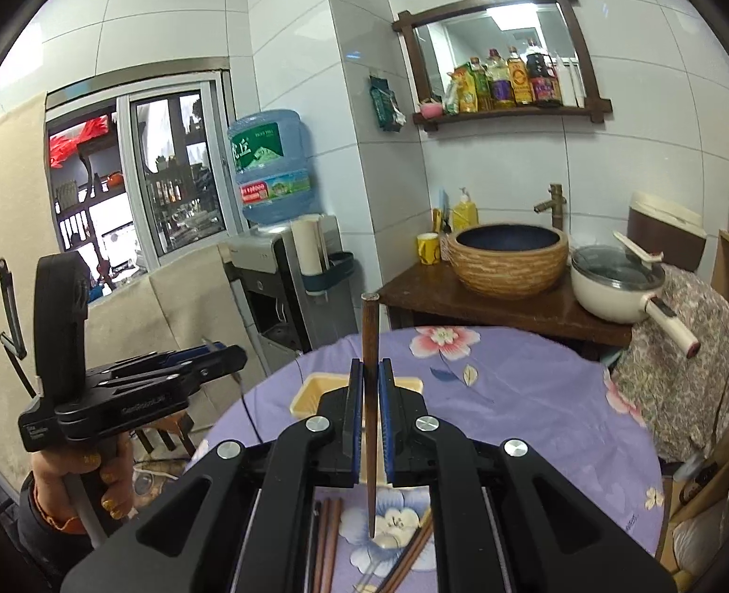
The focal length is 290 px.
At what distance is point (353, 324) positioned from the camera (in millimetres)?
1173

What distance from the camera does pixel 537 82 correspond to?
0.59 m

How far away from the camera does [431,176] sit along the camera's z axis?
111.4cm

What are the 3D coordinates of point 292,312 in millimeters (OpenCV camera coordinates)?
(-235, 54, 924)

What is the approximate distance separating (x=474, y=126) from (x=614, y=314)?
0.82 m

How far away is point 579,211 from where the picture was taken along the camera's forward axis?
0.79 metres

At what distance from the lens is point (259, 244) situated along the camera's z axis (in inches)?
33.76

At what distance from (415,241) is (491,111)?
587 millimetres

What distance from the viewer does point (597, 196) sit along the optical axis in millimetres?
714

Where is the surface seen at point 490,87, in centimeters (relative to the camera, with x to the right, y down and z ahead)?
(42.8, -71.2, 72.8)

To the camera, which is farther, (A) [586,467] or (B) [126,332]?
(B) [126,332]

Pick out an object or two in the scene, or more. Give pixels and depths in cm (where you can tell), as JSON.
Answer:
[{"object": "brown chopstick", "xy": [369, 345], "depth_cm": 12.6}, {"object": "cloth-covered chair", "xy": [673, 365]}]

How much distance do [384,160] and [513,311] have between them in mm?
642

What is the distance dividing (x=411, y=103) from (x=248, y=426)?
1.23 meters

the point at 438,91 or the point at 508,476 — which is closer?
the point at 508,476

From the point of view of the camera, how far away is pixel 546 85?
1.877ft

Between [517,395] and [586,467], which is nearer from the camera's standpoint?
[586,467]

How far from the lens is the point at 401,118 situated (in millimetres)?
836
